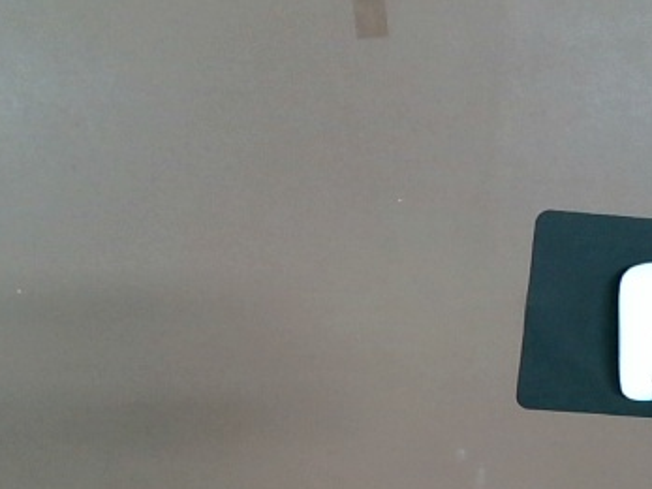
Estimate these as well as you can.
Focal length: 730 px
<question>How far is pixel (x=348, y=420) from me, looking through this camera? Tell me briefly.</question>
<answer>That's 23.2 inches.</answer>
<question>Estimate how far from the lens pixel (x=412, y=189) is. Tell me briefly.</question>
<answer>Roughly 22.2 inches.</answer>
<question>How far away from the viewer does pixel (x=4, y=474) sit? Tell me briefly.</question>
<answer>24.5 inches, roughly.</answer>
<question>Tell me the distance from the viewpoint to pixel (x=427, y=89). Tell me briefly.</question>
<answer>That's 21.9 inches.</answer>
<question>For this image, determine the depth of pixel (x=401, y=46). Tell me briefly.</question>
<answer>It's about 21.8 inches away.</answer>
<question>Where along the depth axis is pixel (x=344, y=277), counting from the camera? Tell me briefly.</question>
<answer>22.7 inches.</answer>
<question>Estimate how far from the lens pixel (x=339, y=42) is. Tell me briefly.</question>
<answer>I'd say 22.0 inches.</answer>
